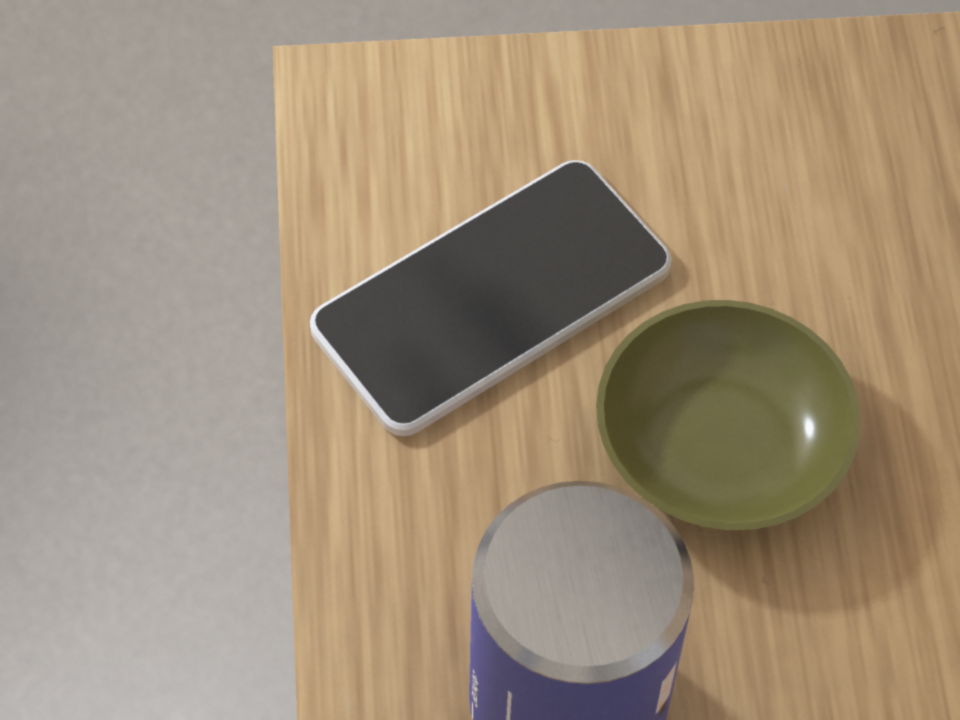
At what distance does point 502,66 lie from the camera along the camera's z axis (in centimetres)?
100.0

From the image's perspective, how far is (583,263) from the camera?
3.077ft

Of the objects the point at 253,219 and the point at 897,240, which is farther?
the point at 253,219

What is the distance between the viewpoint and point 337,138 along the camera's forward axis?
979 mm

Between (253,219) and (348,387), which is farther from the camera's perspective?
(253,219)

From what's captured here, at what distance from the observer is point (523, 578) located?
29.61 inches

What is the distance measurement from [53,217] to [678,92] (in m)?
1.11

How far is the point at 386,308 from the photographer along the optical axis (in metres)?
0.93

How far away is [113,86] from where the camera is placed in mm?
2079

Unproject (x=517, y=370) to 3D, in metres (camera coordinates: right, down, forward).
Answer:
(0.015, 0.004, 0.919)

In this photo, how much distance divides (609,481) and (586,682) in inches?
6.63

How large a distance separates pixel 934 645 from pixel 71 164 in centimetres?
132.0

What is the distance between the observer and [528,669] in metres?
0.74

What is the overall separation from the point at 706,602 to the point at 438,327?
0.515 ft

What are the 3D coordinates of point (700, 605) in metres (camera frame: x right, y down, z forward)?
(0.084, 0.094, 0.869)

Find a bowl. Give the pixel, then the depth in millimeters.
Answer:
(728, 415), 907 millimeters

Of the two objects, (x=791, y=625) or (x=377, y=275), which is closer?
(x=791, y=625)

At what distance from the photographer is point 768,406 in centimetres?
90.9
